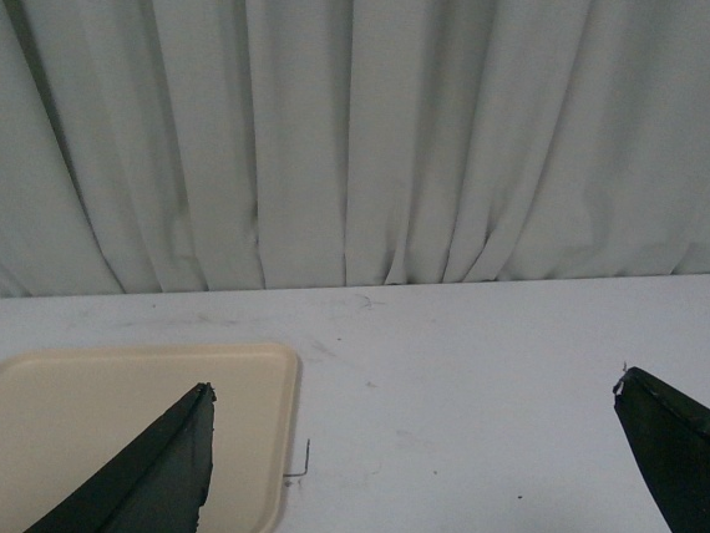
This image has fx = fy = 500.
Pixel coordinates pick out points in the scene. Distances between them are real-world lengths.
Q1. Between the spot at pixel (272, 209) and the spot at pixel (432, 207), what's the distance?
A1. The Euclidean distance from the spot at pixel (272, 209) to the spot at pixel (432, 207) measures 0.176 m.

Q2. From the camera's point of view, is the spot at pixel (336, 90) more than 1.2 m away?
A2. No

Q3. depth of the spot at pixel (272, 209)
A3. The depth at the spot at pixel (272, 209) is 0.534 m.

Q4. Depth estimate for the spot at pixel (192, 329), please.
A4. The image puts the spot at pixel (192, 329) at a depth of 0.548 m.

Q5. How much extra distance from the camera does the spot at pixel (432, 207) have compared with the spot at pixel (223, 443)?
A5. How much farther the spot at pixel (432, 207) is than the spot at pixel (223, 443) from the camera: 0.143 m.

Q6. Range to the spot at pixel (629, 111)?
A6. The depth of the spot at pixel (629, 111) is 0.492 m.

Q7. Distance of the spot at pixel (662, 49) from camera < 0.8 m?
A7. Yes

